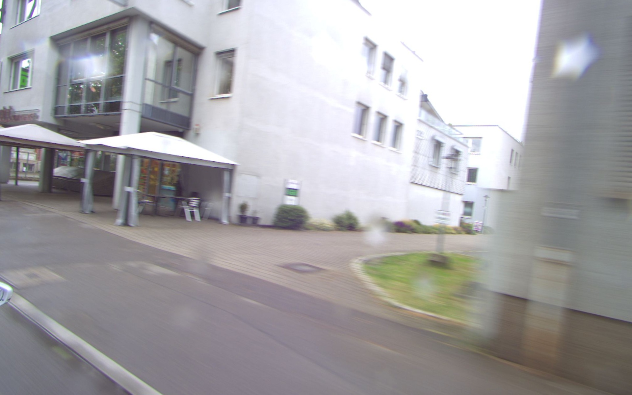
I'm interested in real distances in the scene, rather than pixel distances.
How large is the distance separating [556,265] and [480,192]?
116 ft

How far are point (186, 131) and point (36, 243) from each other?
325 inches

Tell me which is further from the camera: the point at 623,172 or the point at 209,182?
the point at 209,182

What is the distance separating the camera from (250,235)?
1010 centimetres

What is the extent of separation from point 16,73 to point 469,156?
37337 millimetres

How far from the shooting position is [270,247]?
340 inches

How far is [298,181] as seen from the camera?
566 inches

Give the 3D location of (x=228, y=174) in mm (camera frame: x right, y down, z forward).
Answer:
(-3239, -1119, 11811)

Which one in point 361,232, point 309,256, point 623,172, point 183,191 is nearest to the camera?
point 623,172

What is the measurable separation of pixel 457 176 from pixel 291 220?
2010 centimetres

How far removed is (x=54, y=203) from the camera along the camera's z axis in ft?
38.3

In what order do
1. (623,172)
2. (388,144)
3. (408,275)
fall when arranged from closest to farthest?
(623,172) → (408,275) → (388,144)

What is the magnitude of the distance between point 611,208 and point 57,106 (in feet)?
60.2

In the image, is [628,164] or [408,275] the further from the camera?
[408,275]

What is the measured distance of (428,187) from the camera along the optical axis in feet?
78.8

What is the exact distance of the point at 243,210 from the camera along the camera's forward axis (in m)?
11.9

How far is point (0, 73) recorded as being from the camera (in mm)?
17198

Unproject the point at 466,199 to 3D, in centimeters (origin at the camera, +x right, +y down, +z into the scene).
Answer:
(1631, -69, 3547)

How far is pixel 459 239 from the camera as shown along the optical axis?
20.9 metres

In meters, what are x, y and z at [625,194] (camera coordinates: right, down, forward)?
(2.72, -0.10, 2.87)

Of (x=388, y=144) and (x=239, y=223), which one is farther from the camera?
(x=388, y=144)

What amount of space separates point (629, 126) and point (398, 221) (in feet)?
54.1

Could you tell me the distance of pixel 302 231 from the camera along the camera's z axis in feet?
42.0
